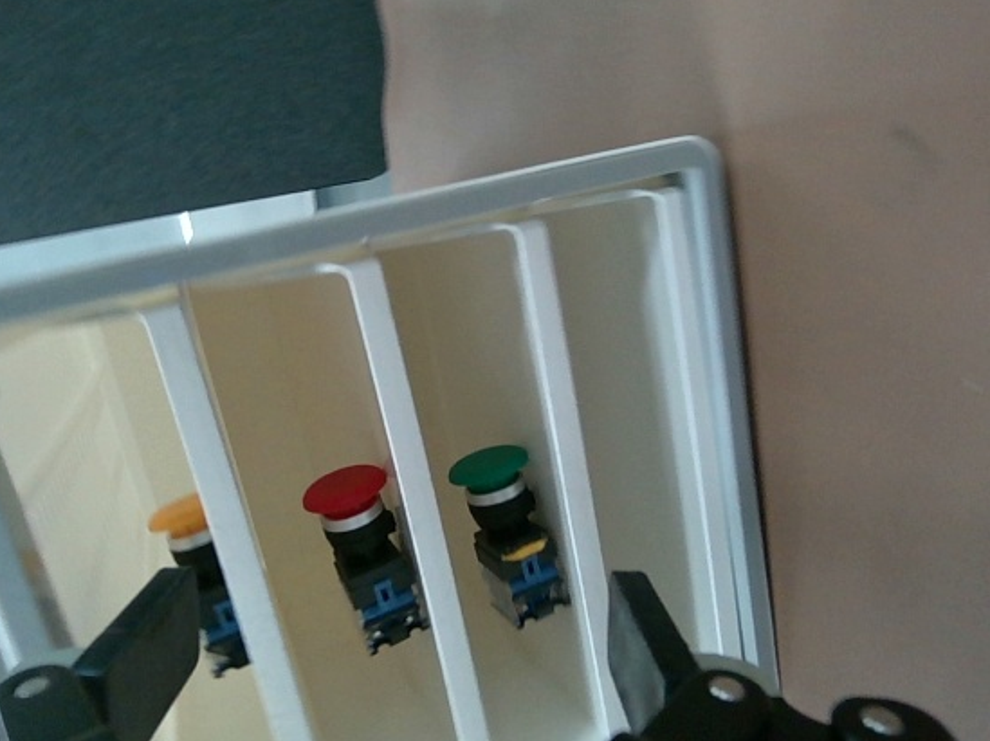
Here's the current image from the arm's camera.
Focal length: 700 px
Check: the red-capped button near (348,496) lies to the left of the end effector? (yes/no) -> Yes
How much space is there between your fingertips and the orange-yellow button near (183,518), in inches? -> 6.9 inches
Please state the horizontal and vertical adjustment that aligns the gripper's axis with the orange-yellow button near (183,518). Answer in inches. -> 4.1 inches to the left; 1.0 inches down
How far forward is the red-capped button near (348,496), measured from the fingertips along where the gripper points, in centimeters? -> 14.0 centimeters
